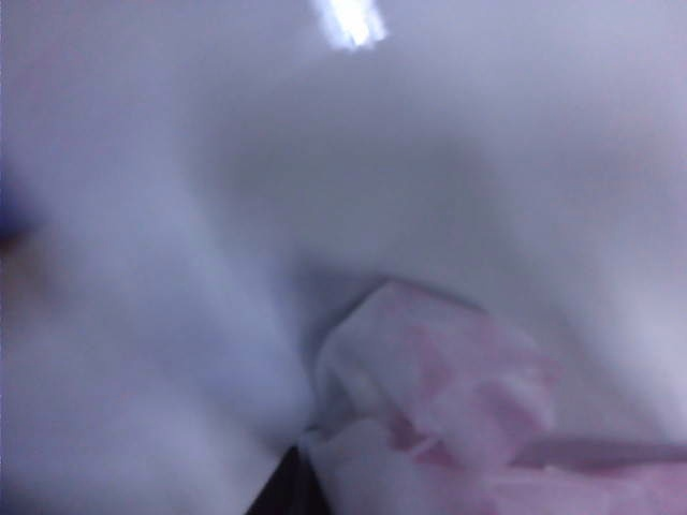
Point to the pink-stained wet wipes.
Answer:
(452,396)

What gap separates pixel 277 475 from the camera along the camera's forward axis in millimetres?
82

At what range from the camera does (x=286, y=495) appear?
0.078m

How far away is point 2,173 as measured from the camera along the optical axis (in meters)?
0.091

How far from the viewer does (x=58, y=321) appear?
0.103 m

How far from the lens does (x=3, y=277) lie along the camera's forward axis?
10.0 cm

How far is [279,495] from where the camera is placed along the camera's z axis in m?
0.078

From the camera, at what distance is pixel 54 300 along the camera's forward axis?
0.332 feet

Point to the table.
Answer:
[161, 215]
